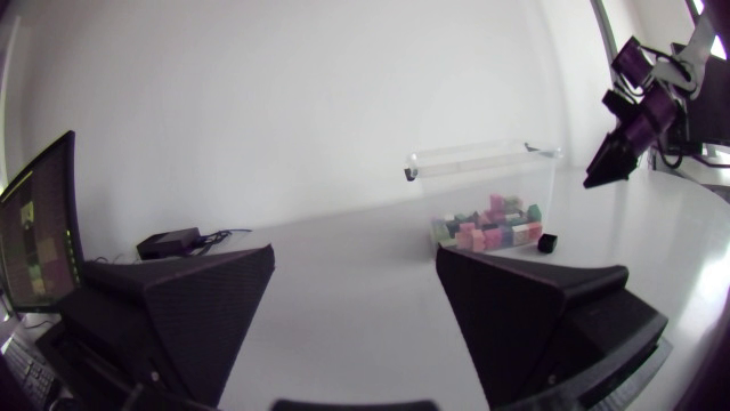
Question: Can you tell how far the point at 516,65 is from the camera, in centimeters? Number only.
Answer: 74.5

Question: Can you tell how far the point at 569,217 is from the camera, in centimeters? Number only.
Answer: 43.5

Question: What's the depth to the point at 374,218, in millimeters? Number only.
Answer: 724

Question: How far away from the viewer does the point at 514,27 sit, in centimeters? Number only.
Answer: 71.1

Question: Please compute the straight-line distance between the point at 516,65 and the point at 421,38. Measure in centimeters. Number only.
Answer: 38.5

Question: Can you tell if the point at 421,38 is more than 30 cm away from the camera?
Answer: yes

